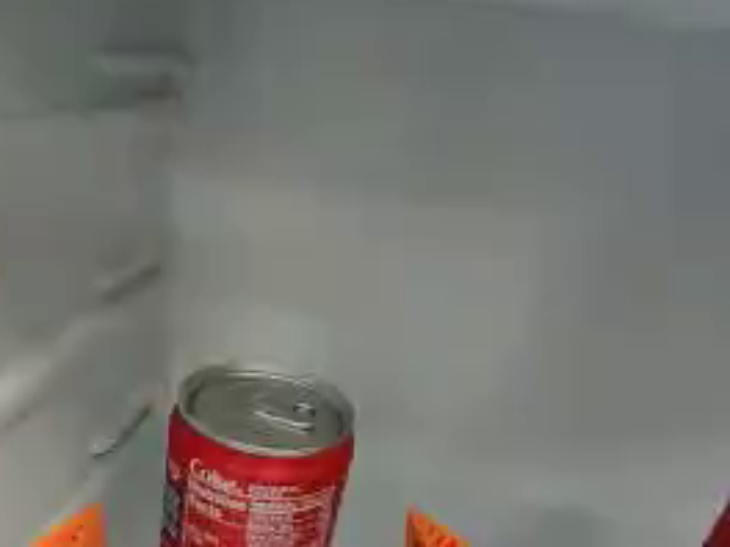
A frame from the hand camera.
What's the camera depth reading for pixel column 709, row 352?
=> Pixel column 709, row 352 sits about 0.359 metres away.
Locate the red drink can and estimate the distance from the camera (meters).
=> column 250, row 534, 0.179 metres
